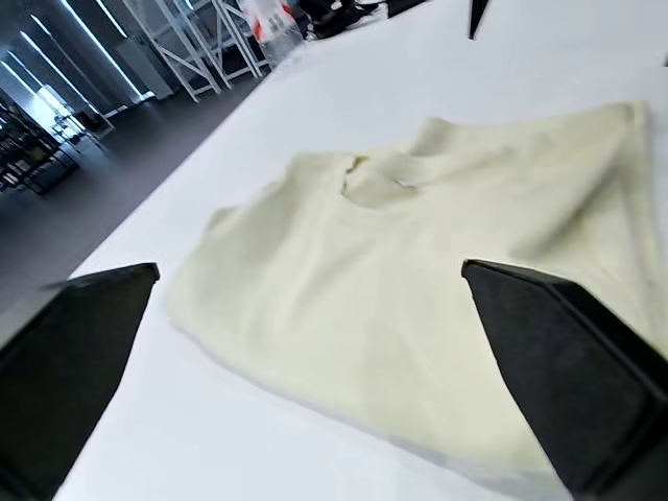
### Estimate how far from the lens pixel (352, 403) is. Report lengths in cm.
The range from the camera to pixel (352, 403) is 19.0 centimetres.

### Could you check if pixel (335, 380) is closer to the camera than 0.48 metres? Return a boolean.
True

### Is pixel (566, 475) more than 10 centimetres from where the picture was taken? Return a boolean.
False

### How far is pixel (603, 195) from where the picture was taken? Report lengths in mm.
Measured from the camera, pixel (603, 195) is 199 millimetres away.

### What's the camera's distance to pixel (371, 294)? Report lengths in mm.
From the viewpoint of this photo, pixel (371, 294) is 233 millimetres away.

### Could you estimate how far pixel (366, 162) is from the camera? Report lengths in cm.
The depth of pixel (366, 162) is 32.3 centimetres.

